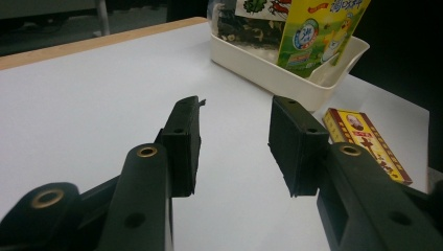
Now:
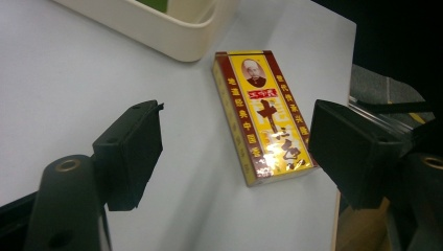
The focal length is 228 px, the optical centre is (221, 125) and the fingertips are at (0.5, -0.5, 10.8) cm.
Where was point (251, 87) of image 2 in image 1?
[354, 129]
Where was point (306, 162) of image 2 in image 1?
[398, 176]
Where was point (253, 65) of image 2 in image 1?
[353, 118]
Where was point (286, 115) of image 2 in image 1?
[380, 148]
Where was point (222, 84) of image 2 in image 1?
[333, 125]
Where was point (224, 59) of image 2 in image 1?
[334, 111]
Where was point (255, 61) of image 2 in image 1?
[354, 116]
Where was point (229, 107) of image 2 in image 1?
[339, 138]
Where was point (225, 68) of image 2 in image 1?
[336, 116]
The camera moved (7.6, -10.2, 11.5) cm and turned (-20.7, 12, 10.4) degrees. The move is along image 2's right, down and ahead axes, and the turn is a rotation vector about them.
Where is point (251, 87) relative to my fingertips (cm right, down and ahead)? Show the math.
Same point in image 1: (354, 129)
Lens distortion: small
Corrected for the turn = (354, 129) rotated by (20.7, -12, -10.4) degrees = (295, 27)
Parallax in y = 27 − 87 = -60 px
Pixels from centre = 27 − 125 = -98 px
Depth = (focal length × move down − pixels from centre × move ahead) ÷ parallax = (228 × (-10.2) − (-98) × 11.5) ÷ (-60) = (-2325.6 − (-1127)) ÷ (-60) = -1198.6 ÷ (-60) = 20.0 cm
Right of the camera = (x − centre x) × depth ÷ focal length = (251 − 221) × 20.0 ÷ 228 = 2.6 cm
Down from the camera = (y − centre y) × depth ÷ focal length = (87 − 125) × 20.0 ÷ 228 = -3.3 cm
Offset = (right, down, depth) − fingertips = (2.6, -3.3, 20.0) − (0.5, -0.5, 10.8) = (2.1, -2.8, 9.2) cm
Would closing now pinch that exact spot? no
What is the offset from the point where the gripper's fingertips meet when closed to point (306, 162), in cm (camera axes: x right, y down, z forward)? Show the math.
Same point in image 1: (398, 176)
Lens distortion: small
Corrected for the turn = (398, 176) rotated by (20.7, -12, -10.4) degrees = (331, 67)
Parallax in y = 67 − 162 = -95 px
Pixels from centre = 67 − 125 = -58 px
Depth = (focal length × move down − pixels from centre × move ahead) ÷ parallax = (228 × (-10.2) − (-58) × 11.5) ÷ (-95) = (-2325.6 − (-667)) ÷ (-95) = -1658.6 ÷ (-95) = 17.5 cm
Right of the camera = (x − centre x) × depth ÷ focal length = (306 − 221) × 17.5 ÷ 228 = 6.5 cm
Down from the camera = (y − centre y) × depth ÷ focal length = (162 − 125) × 17.5 ÷ 228 = 2.8 cm
Offset = (right, down, depth) − fingertips = (6.5, 2.8, 17.5) − (0.5, -0.5, 10.8) = (6.0, 3.3, 6.7) cm
Would closing now pinch that exact spot? no
